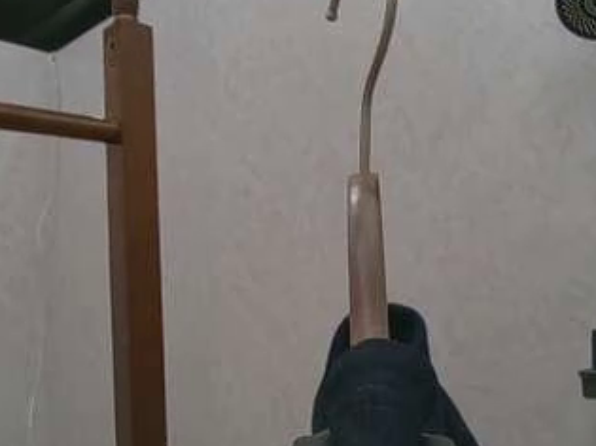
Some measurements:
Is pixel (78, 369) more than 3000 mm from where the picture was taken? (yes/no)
no

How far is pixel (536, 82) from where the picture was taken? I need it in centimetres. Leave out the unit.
122.1

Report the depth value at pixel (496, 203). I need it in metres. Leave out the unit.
1.248

